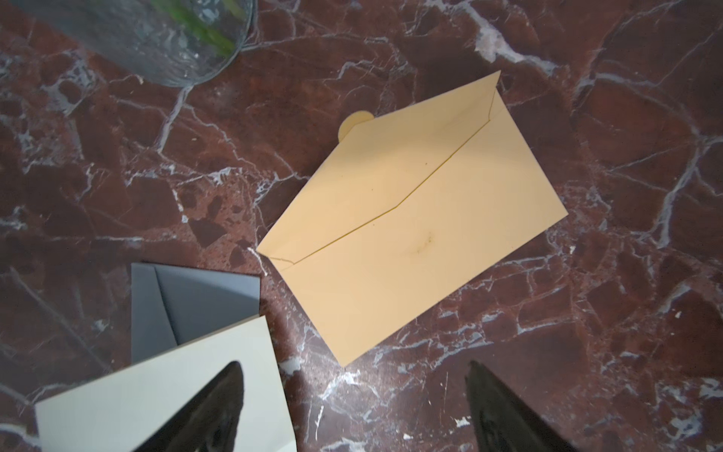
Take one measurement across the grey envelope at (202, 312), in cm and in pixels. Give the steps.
Physical span ≈ 11.3 cm
Endpoints: (131, 312), (258, 313)
Span in pixels = √((258 − 131)² + (313 − 312)²) = 127 px
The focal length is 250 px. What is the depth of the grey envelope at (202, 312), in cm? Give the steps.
Depth = focal length × physical span / span in pixels = 250 × 11.3 / 127 = 22.2 cm
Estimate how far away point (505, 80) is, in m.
0.198
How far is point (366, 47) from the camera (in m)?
0.199
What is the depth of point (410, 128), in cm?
18.1
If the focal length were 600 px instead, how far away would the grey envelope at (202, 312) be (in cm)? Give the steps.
Depth = focal length × physical span / span in pixels = 600 × 11.3 / 127 = 53.4 cm
